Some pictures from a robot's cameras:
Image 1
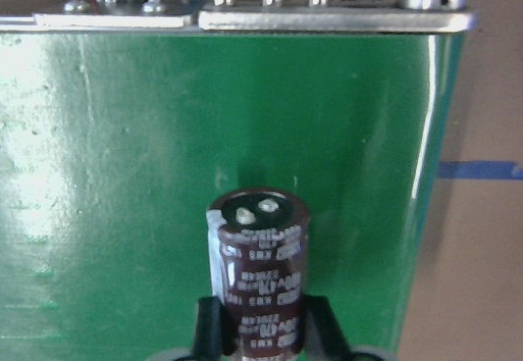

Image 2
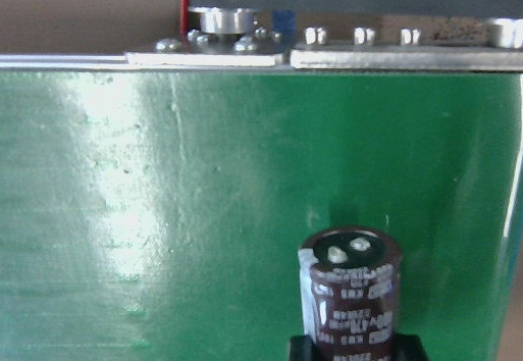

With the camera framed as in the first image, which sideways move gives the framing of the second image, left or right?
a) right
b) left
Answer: b) left
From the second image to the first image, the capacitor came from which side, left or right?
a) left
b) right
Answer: b) right
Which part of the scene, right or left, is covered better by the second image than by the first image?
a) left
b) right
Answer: a) left
